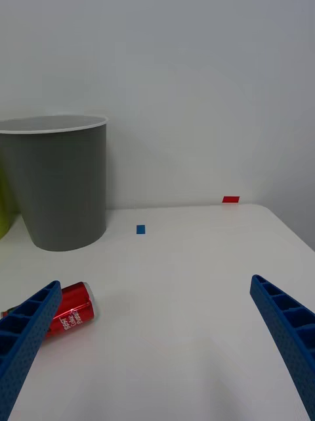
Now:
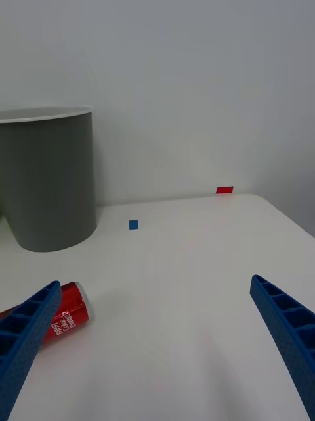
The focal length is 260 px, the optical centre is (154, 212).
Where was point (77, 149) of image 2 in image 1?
[91, 158]
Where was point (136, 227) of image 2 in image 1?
[143, 232]
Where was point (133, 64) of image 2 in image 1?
[147, 77]
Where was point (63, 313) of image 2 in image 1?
[72, 310]
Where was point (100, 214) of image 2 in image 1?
[109, 217]
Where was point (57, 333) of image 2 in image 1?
[65, 328]
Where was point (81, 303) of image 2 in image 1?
[87, 302]
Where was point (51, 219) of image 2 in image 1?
[64, 221]
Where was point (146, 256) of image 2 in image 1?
[150, 260]
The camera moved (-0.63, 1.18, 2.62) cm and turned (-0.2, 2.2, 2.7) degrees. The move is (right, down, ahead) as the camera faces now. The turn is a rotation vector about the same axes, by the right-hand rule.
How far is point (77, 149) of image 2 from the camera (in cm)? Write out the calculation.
In image 1: (91, 158)
Lens distortion: small
With the camera's turn undone = (91, 158) rotated by (0.2, -2.2, -2.7) degrees = (78, 160)
Shift in y = 160 - 149 = 11 px
Pixels from centre = 160 - 212 = -52 px
Depth = (focal length * move down - pixels from centre * move ahead) / shift = (260 * 1.18 - (-52) * 2.62) / 11 = (306.8 - (-136.24)) / 11 = 443.04 / 11 = 40.3 cm
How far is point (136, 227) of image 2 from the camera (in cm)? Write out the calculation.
In image 1: (143, 232)
Lens distortion: small
With the camera's turn undone = (143, 232) rotated by (0.2, -2.2, -2.7) degrees = (134, 232)
Shift in y = 232 - 227 = 5 px, too small to triangulate
Estimated depth: about 53.3 cm
